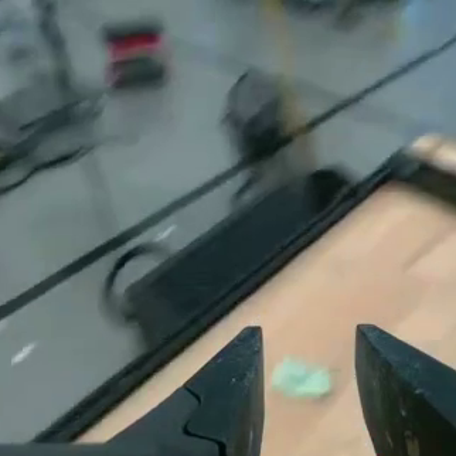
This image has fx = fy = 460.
**Question:** What's the approach distance from the fingertips to the sachet seen at [300, 375], in inches? Digits only.
**Answer:** 12.1

**Question:** tell me up or down in the wrist image to point at the sachet seen at [300, 375]
**Answer:** down

